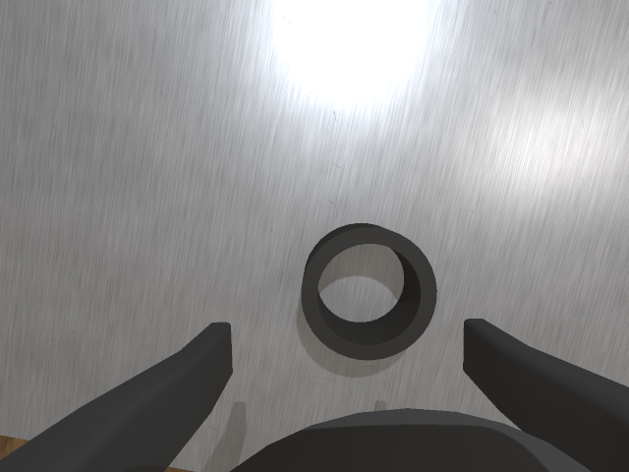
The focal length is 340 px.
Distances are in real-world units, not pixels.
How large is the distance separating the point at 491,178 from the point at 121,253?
32.4 cm

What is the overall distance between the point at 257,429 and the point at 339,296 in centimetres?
14.5

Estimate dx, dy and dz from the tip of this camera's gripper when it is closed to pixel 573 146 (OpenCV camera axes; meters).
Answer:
(0.203, -0.122, 0.143)

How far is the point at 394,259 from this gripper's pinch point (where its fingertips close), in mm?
166

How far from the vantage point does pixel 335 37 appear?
0.278 metres

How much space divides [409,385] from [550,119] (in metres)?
0.258

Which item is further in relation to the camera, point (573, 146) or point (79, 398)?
point (79, 398)

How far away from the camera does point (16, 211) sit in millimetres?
293

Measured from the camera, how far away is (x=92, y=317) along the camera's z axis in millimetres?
303

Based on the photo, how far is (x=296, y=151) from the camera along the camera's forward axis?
0.287 m

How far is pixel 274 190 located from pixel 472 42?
7.91 inches

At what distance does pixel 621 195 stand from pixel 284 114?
0.293m

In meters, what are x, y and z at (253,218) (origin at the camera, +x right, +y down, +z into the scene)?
(-0.053, -0.015, 0.293)

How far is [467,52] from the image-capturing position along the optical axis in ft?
0.914

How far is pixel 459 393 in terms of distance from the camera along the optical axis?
30.8 centimetres

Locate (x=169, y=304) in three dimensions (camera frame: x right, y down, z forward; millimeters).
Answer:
(-128, 60, 301)

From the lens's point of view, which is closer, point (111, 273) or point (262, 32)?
point (262, 32)

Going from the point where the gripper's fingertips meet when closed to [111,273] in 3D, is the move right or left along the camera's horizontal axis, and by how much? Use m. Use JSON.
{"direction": "left", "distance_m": 0.191}

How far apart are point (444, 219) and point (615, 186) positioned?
14.6 centimetres

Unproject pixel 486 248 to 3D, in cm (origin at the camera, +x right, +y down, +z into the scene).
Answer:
(14.9, 1.1, 29.5)

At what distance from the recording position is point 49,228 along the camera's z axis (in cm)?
29.5

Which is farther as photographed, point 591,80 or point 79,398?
point 79,398

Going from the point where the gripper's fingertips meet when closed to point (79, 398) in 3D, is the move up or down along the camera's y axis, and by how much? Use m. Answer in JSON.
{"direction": "down", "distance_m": 0.101}

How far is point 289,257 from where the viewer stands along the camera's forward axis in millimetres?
296

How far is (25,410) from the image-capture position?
1.023ft
